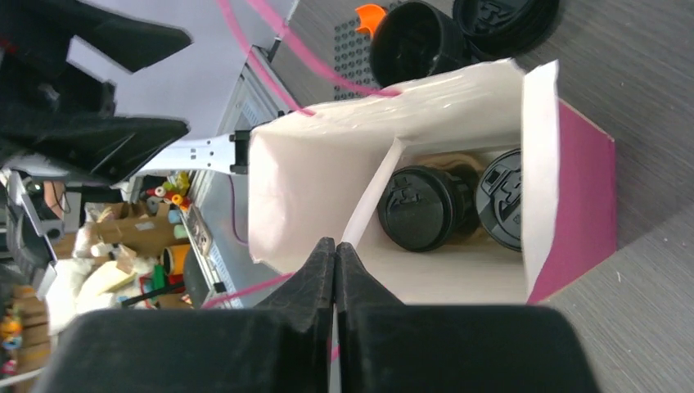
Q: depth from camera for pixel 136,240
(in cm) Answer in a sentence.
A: In this image, the depth of pixel 136,240 is roughly 291.5 centimetres.
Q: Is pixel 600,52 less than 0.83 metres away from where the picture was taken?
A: yes
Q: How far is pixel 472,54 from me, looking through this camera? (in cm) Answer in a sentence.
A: Looking through the camera, pixel 472,54 is about 38.2 centimetres away.
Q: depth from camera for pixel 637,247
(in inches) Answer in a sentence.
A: Along the camera's viewing axis, pixel 637,247 is 12.9 inches out.
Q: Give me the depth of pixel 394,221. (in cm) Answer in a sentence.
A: The distance between the lens and pixel 394,221 is 37.9 centimetres.
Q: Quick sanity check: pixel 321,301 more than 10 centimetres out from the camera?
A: no
